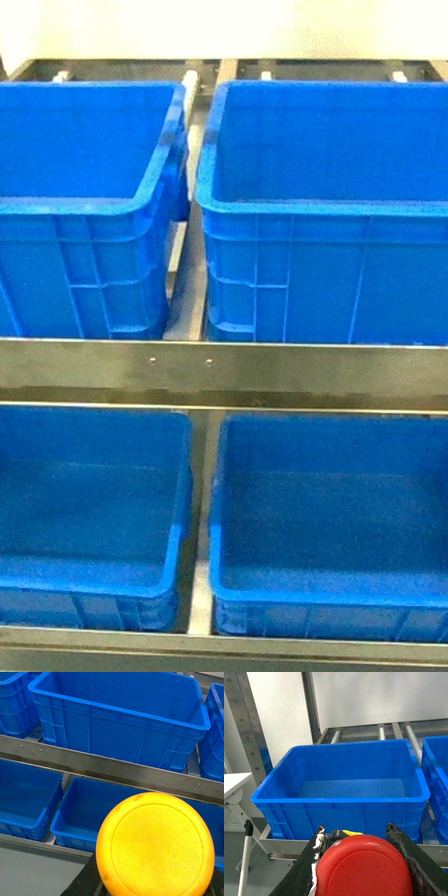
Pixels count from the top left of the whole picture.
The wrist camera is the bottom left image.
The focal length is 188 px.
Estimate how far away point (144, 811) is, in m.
0.07
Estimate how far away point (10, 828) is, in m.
0.79
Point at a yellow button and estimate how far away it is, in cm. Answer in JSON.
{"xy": [155, 842], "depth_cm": 6.7}
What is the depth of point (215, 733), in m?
0.52
